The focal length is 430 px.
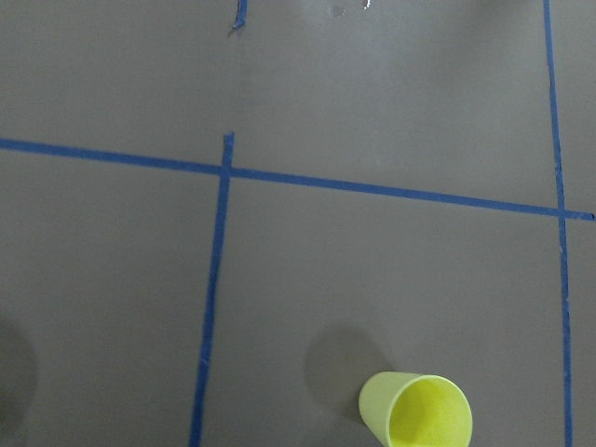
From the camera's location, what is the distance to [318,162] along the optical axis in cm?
44.2

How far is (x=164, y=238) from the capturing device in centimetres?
39.3

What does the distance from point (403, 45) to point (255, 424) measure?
1.398ft

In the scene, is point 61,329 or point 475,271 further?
point 475,271

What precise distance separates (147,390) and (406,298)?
0.850 feet

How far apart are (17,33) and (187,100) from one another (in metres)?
0.159

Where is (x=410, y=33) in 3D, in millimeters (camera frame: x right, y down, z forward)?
(128, -220, 495)

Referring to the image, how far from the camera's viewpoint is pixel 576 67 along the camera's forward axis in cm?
55.1

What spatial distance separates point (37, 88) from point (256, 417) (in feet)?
1.163

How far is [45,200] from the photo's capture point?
14.70 inches

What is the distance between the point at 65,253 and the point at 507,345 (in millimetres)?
446

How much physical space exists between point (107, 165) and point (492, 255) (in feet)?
1.326

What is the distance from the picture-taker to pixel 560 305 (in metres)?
0.489

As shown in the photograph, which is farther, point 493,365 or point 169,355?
point 493,365

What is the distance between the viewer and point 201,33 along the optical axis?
43.3 cm

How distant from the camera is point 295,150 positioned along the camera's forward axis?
0.439 meters

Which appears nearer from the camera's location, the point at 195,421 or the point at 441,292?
the point at 195,421

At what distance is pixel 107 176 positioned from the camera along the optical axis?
0.389m

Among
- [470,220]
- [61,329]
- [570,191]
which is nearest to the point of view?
[61,329]

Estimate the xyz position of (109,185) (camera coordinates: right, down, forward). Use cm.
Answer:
(-16.9, -3.6, 38.8)

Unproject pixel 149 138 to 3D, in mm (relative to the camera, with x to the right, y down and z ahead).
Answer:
(-139, -82, 404)

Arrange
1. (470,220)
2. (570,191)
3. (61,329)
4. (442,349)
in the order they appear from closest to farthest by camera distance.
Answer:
(61,329), (442,349), (470,220), (570,191)

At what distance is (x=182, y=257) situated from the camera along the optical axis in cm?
39.4
